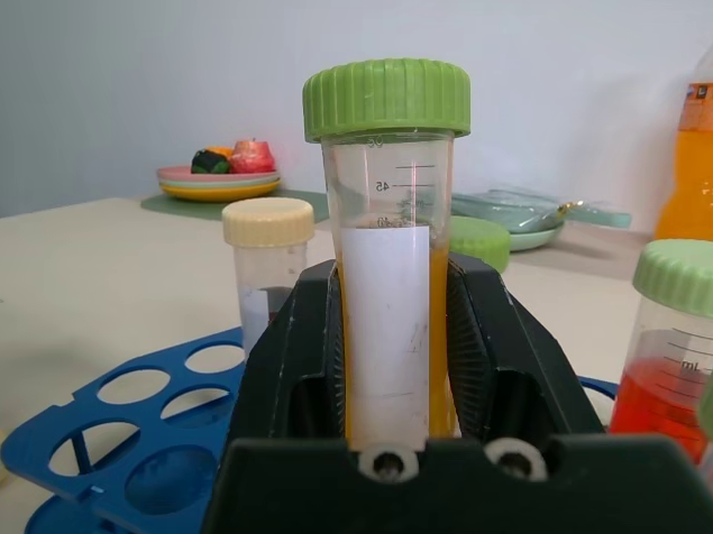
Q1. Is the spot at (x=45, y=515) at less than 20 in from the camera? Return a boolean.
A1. True

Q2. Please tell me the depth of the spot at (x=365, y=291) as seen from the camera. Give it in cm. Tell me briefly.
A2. From the viewpoint of this photo, the spot at (x=365, y=291) is 8.7 cm away.

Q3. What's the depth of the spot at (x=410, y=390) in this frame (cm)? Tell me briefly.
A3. The spot at (x=410, y=390) sits 9.1 cm from the camera.

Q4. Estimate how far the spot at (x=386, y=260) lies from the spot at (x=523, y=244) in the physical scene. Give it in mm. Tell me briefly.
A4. The Euclidean distance from the spot at (x=523, y=244) to the spot at (x=386, y=260) measures 451 mm.

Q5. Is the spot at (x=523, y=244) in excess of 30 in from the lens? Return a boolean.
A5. False

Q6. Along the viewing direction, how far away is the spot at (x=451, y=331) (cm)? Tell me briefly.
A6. In camera coordinates, the spot at (x=451, y=331) has a depth of 8.9 cm.

